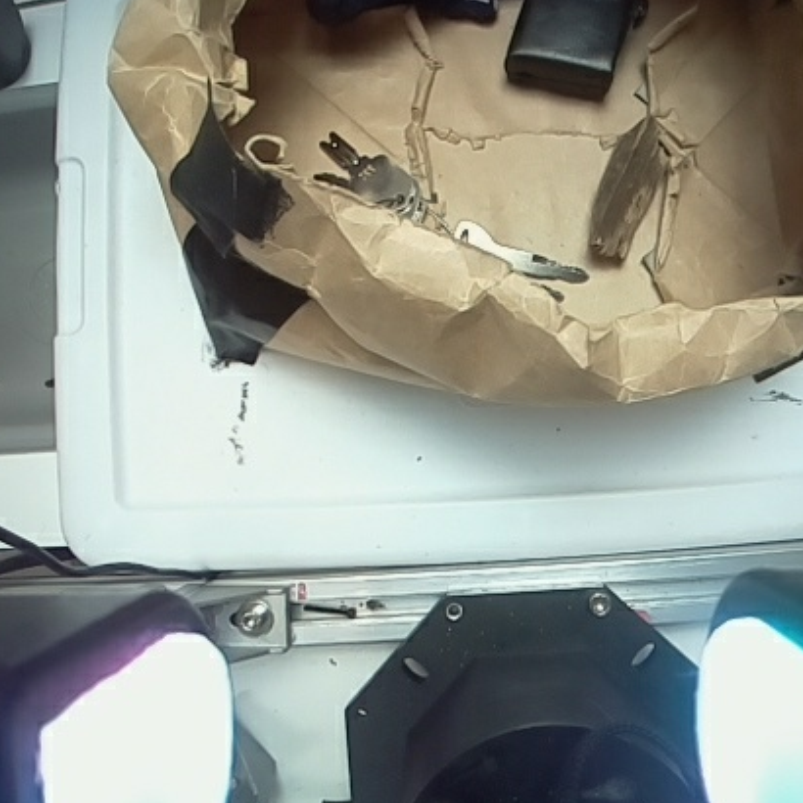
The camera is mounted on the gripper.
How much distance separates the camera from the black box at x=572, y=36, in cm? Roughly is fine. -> 27 centimetres
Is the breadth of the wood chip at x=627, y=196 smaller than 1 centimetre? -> no
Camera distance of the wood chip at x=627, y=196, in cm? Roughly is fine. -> 28 centimetres
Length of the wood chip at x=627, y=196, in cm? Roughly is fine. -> 7 centimetres
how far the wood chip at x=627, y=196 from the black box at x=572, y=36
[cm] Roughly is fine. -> 7 centimetres
